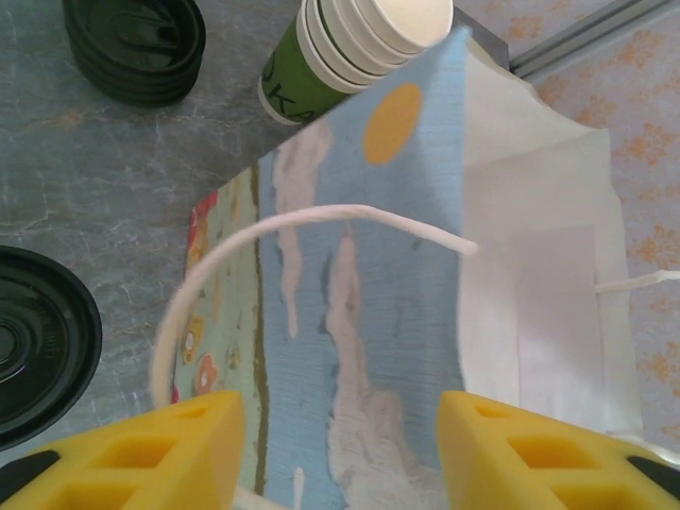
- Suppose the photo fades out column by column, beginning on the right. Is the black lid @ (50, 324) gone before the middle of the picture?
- no
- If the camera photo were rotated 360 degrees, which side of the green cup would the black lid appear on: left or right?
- left
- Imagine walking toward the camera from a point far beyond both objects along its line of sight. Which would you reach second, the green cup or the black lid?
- the black lid
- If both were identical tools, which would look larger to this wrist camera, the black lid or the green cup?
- the black lid
